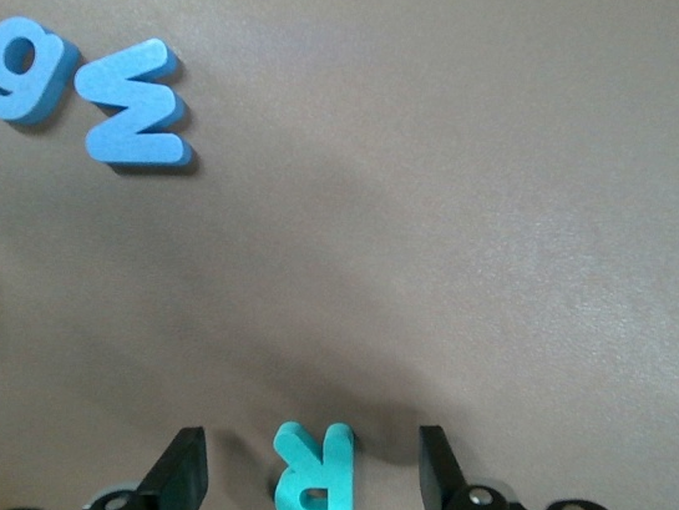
Input: From the camera, how far is pixel (x=489, y=474), in millimeters?
Output: 155 millimetres
Input: distance from camera to pixel (x=46, y=463), in millimeters?
Output: 166 millimetres
Input: Along the viewing direction, how far away is pixel (x=170, y=407), in millimeters?
Output: 162 millimetres
Input: How far is pixel (x=338, y=357) from where the picture was taken, in millimeters?
Output: 157 millimetres
Input: For the log: distance between pixel (x=170, y=407) and pixel (x=338, y=357), in millimeters?
Output: 60 millimetres
Input: If I drew a straight line from pixel (x=105, y=195) to pixel (x=222, y=488), how long would it be, in millimeters?
Output: 106 millimetres
